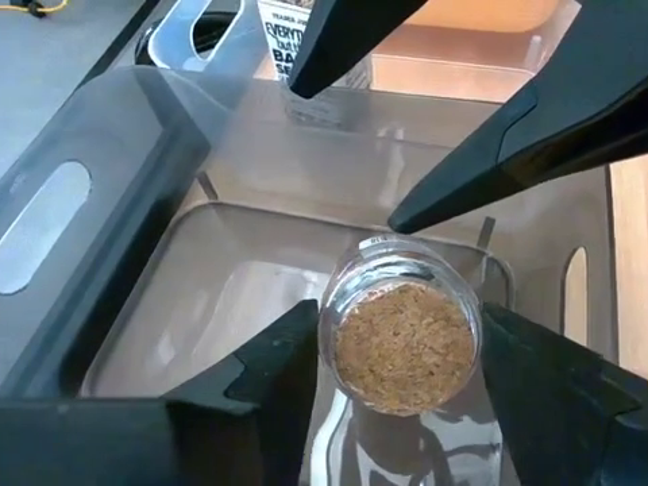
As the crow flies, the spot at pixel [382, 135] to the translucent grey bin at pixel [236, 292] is 10 centimeters.
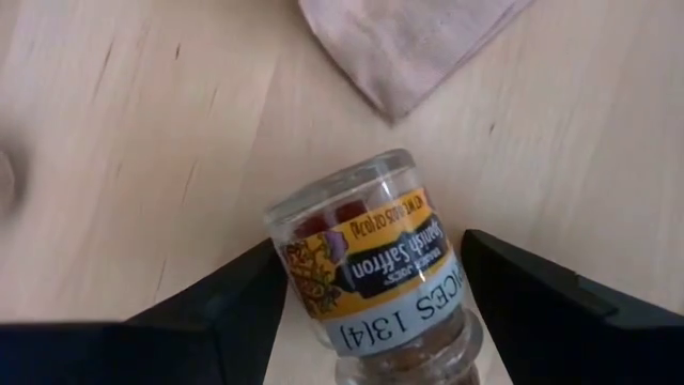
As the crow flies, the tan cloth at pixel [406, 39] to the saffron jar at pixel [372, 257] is 6 centimeters.
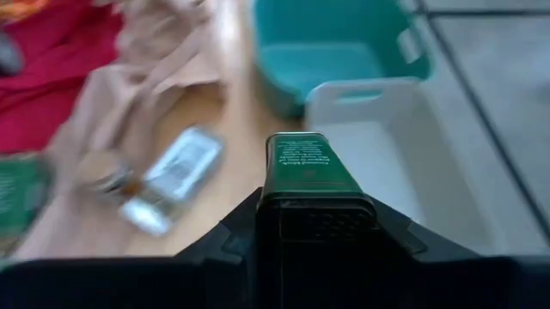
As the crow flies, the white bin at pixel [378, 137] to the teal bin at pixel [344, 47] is 15 centimeters.
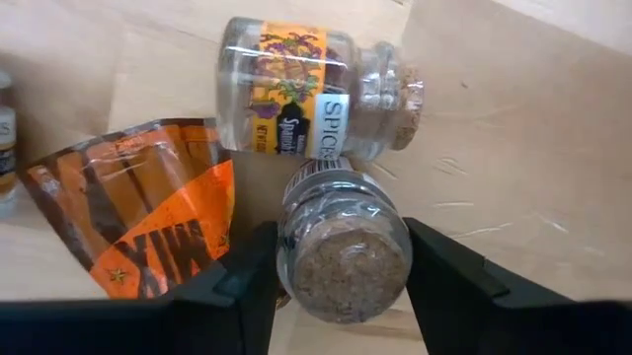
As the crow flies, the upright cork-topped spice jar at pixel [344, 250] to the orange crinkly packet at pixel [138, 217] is 7 centimeters.
